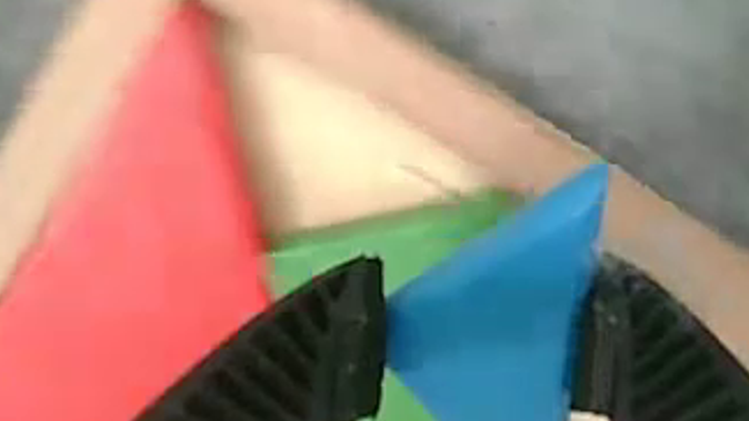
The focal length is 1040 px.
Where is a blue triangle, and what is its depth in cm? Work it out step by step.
Position in the image: (498, 338)
Endpoints: (389, 312), (575, 347)
Apparent size = sqrt((575 - 389)^2 + (347 - 312)^2) = 189 px
Real size: about 2.3 cm
Distance = focal length * real size / apparent size = 1040 * 2.3 / 189 = 12.7 cm
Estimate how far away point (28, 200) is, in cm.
14.8
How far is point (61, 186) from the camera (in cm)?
14.8
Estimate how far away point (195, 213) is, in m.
0.149
